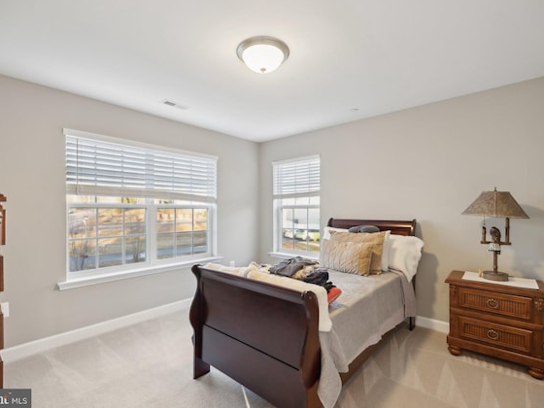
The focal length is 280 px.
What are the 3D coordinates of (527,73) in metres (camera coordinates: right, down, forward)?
(2.26, -1.15, 2.45)

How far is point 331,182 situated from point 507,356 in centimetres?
255

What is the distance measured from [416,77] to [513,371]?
8.55 feet

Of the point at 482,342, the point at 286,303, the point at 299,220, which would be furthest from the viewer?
the point at 299,220

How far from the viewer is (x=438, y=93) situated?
9.44ft

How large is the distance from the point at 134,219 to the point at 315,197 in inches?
98.1

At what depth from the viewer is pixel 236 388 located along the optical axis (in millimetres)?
2111

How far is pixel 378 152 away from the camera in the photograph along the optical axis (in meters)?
3.54

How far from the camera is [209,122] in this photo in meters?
3.83

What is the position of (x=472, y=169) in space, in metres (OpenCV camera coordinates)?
(2.06, -0.35, 2.87)

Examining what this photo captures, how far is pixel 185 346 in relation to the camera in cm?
277

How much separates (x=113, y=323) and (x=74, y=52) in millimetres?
2663

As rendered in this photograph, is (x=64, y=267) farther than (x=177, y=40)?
Yes

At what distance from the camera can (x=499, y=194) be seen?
241cm

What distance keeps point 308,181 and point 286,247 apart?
1165 mm

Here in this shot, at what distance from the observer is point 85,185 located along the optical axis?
117 inches

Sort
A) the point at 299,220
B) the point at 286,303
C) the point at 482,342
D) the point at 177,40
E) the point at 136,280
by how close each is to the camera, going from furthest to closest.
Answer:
the point at 299,220 > the point at 136,280 > the point at 482,342 > the point at 177,40 > the point at 286,303

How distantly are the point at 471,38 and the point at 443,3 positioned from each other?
20.4 inches

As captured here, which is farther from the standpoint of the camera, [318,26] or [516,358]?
[516,358]

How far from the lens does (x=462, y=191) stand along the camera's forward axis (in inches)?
115

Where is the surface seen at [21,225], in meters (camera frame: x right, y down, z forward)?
(-2.29, 0.20, 2.60)

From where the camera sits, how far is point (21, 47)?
6.83 ft
